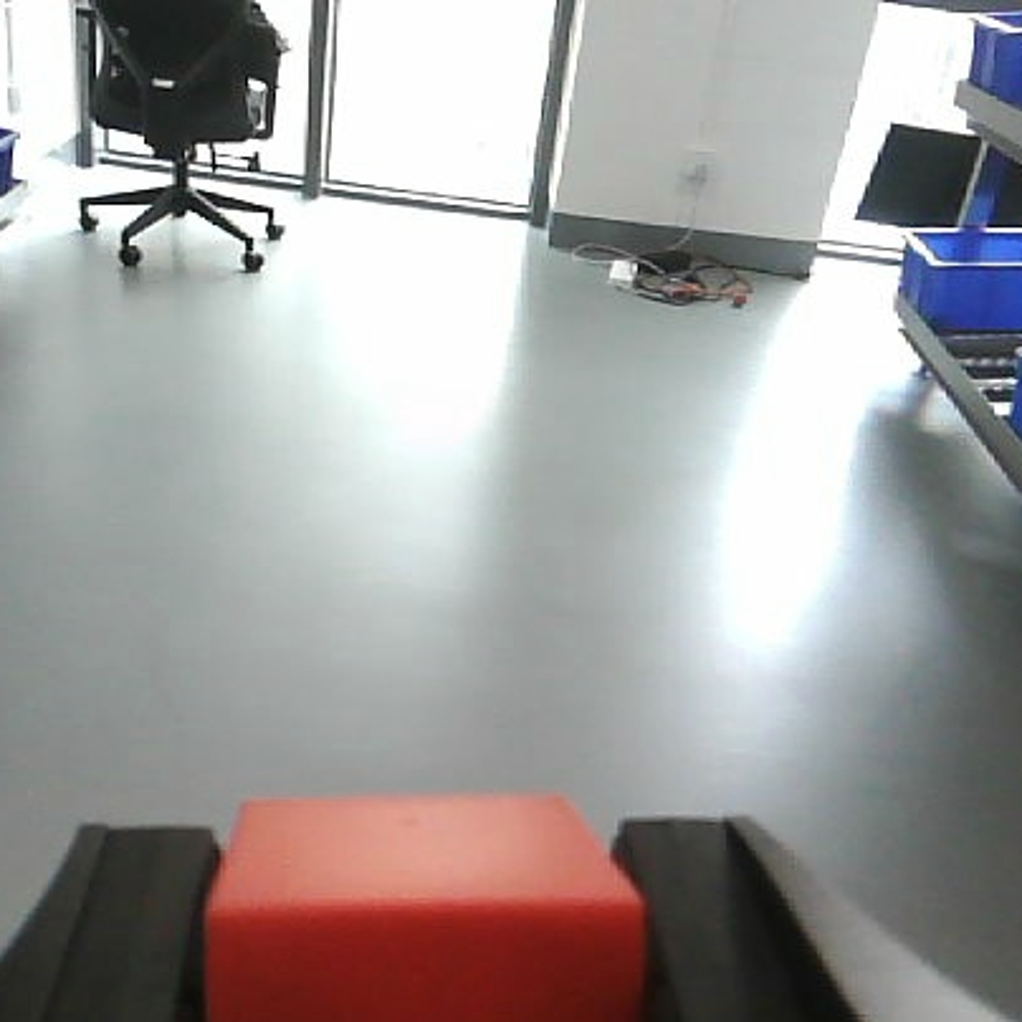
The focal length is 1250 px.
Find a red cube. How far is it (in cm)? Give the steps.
Location: (426, 975)
Edge pixels: (208, 1004), (638, 1004)
Size in pixels = 638 - 208 = 430 px
True size ≈ 3.2 cm
Distance = focal length × true size / size in pixels = 1250 × 3.2 / 430 = 9.3 cm
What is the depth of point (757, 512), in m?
2.60
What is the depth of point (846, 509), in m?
2.64
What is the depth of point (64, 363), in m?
2.90
